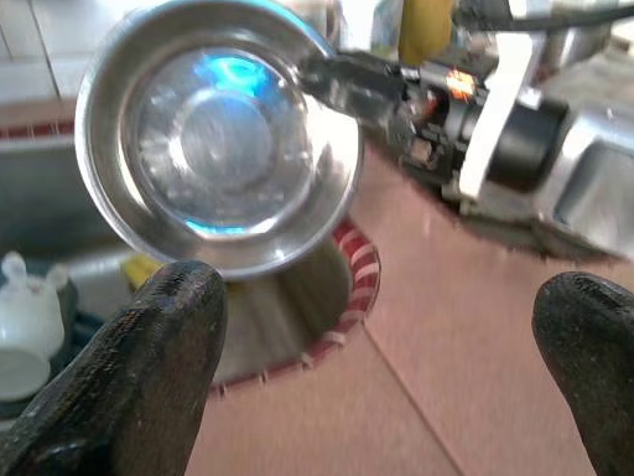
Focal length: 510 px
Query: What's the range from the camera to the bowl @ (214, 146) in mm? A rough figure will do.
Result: I'd estimate 291 millimetres.
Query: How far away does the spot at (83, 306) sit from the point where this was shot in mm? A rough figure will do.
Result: I'd say 490 millimetres.
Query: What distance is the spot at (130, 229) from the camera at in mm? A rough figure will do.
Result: 267 millimetres from the camera.
